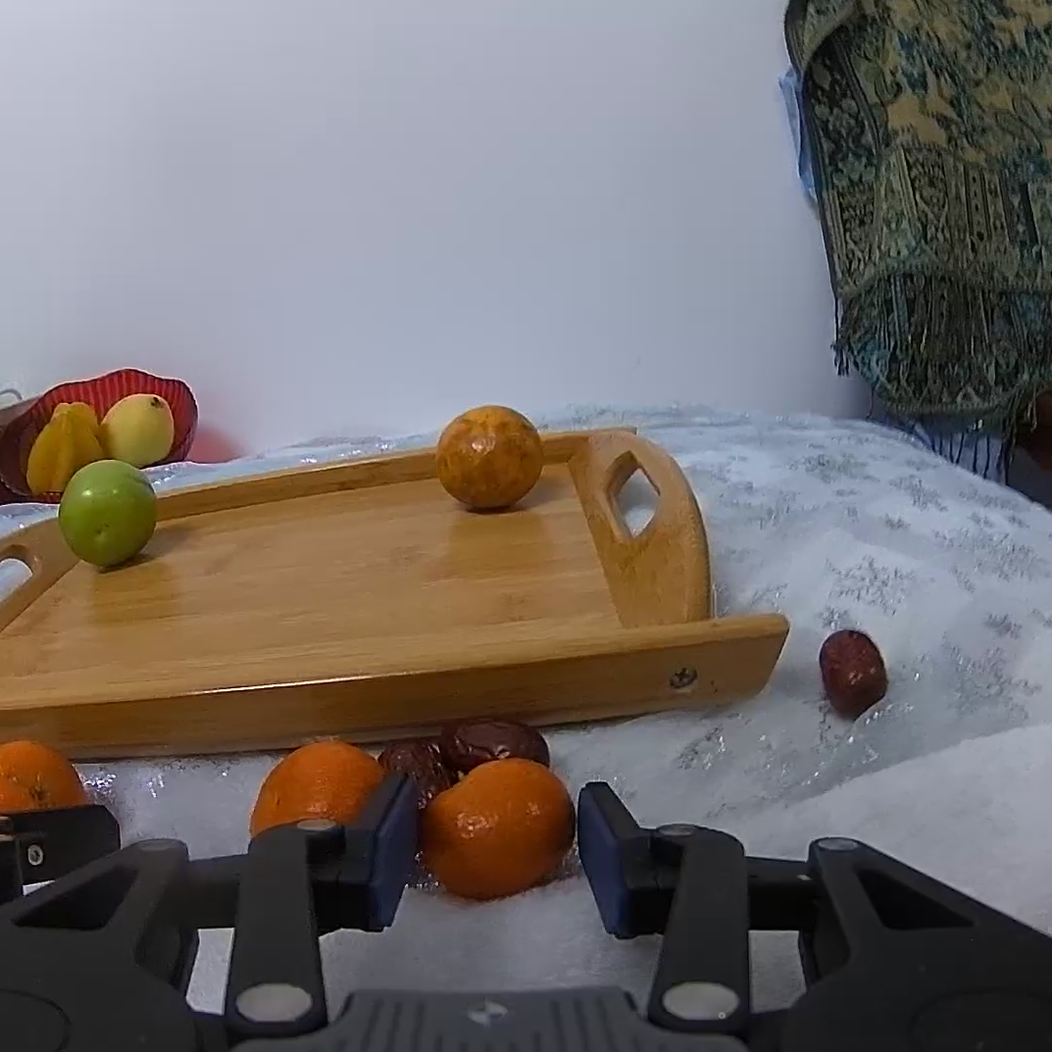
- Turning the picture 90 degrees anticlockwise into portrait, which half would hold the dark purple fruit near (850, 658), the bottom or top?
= top
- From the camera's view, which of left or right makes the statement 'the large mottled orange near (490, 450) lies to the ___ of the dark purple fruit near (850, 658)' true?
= left
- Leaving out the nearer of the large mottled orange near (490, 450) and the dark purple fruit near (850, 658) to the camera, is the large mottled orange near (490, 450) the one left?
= yes
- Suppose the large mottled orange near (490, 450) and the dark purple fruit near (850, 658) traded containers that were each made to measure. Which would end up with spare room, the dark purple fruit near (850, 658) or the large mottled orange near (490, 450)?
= the dark purple fruit
